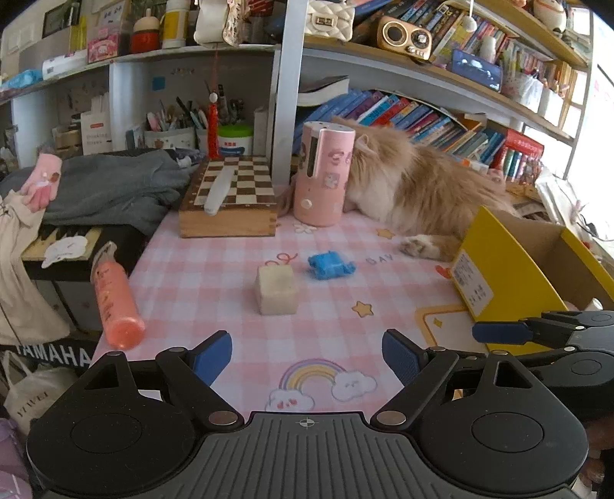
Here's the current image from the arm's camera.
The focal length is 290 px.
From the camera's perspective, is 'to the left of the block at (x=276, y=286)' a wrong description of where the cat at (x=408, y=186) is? Yes.
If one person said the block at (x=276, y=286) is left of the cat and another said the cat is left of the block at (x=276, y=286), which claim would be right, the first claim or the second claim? The first claim.
